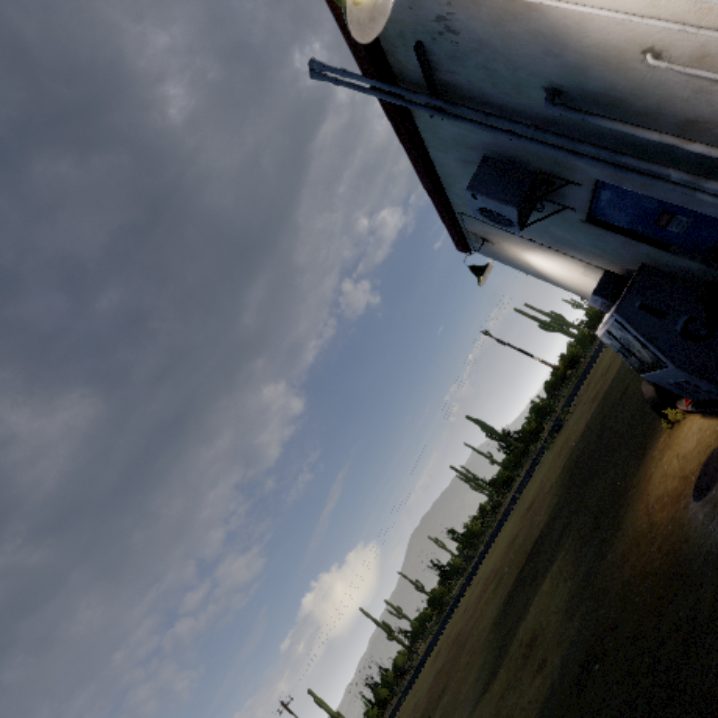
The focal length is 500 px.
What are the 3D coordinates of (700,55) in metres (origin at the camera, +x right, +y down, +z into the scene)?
(1.72, -1.55, 2.62)

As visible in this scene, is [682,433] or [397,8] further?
[682,433]

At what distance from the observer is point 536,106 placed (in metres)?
3.76

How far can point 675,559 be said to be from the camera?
5658 mm

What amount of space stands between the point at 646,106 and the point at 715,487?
4150mm

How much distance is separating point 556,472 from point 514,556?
378cm

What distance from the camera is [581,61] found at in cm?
305

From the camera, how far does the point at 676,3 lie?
2.38 meters

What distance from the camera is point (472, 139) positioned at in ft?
15.8

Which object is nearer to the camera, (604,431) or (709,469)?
(709,469)

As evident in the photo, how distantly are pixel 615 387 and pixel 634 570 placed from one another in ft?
40.6

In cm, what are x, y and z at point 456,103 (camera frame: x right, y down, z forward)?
(79, -210, 408)

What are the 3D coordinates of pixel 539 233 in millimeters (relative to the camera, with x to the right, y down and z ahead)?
(2302, -1645, 6597)

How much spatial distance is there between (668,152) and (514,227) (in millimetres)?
1864

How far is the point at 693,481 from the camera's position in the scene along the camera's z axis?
20.5 feet

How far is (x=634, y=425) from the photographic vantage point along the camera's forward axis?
1191cm

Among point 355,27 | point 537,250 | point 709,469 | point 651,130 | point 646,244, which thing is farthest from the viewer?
point 537,250

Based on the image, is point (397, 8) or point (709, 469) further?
point (709, 469)

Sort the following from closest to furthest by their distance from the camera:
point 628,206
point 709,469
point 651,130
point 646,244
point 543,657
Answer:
point 651,130
point 628,206
point 646,244
point 709,469
point 543,657

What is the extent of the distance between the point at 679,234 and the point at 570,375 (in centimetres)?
3868

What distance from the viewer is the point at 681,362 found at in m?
5.63

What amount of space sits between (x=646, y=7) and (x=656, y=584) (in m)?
5.65

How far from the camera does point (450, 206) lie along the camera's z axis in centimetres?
724
